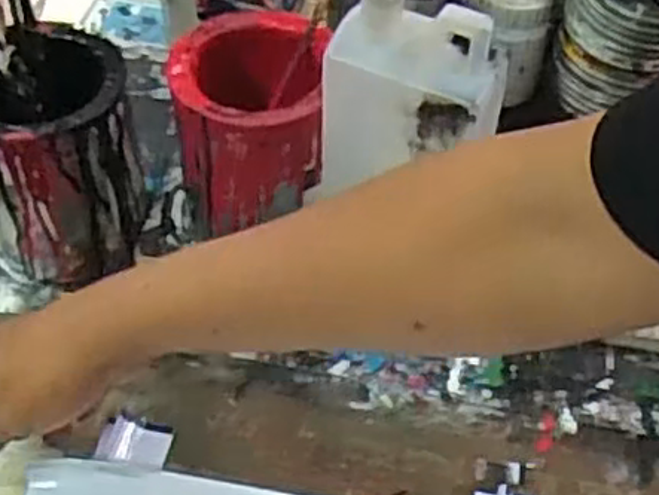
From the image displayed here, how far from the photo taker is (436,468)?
0.595 m

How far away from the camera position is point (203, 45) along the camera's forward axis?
1.987 ft

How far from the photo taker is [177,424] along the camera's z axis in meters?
0.609

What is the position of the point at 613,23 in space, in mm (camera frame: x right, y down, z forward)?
(209, -165, 673)

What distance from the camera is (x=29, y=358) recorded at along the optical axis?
47.1 centimetres

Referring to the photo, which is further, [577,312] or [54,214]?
[54,214]

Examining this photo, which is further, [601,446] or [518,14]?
[518,14]

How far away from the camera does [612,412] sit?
24.27 inches

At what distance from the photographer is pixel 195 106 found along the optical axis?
0.562 metres

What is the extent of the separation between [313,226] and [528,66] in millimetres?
403

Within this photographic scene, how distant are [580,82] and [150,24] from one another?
393mm

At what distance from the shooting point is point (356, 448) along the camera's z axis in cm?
60.4

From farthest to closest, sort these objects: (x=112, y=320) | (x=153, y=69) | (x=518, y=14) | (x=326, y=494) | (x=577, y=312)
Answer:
(x=153, y=69) → (x=518, y=14) → (x=326, y=494) → (x=112, y=320) → (x=577, y=312)

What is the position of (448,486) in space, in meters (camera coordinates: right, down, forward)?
(0.075, 0.149, 0.587)

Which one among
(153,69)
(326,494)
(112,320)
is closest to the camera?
(112,320)

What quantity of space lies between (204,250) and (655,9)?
39.7cm

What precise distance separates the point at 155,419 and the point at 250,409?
0.060 metres

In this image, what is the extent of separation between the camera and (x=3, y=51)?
61.3cm

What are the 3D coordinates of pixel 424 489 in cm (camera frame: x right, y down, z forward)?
(6.0, 15.1, 58.7)

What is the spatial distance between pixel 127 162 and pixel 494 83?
0.863 feet

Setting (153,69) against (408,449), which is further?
(153,69)

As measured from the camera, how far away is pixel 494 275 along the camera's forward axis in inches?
15.48
